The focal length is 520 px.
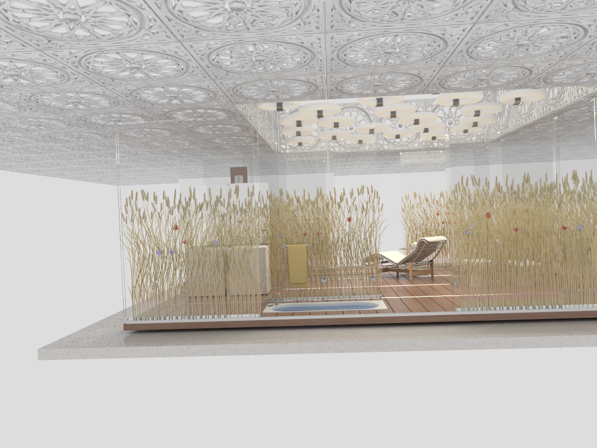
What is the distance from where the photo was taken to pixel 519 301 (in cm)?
648

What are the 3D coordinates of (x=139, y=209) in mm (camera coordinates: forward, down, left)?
(6752, -194, 2075)

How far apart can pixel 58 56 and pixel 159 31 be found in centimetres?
111

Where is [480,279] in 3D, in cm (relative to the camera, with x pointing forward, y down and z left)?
(651, 69, -229)

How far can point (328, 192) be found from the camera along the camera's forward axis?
7848 millimetres

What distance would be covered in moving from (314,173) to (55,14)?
468 cm

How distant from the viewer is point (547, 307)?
6463 mm

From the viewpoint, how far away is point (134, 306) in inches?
267

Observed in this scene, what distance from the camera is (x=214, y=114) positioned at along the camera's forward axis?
24.3ft

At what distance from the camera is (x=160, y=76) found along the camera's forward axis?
537cm

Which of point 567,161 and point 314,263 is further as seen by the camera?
point 314,263

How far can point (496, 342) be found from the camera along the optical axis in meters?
5.84

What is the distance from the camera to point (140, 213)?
675 centimetres

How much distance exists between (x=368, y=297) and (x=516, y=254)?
7.49 ft

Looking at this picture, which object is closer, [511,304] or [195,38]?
[195,38]

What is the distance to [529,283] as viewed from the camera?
255 inches

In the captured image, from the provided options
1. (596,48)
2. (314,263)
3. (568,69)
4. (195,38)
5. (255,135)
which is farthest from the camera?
(255,135)

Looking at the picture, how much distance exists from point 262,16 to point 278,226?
14.3ft

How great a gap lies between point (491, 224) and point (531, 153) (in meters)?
1.00

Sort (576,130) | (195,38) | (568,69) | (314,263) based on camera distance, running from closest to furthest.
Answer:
1. (195,38)
2. (568,69)
3. (576,130)
4. (314,263)

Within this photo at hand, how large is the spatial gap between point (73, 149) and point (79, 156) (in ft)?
3.71

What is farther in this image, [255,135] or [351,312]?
[255,135]

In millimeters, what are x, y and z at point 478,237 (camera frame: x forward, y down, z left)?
(6501, 165, -2269)
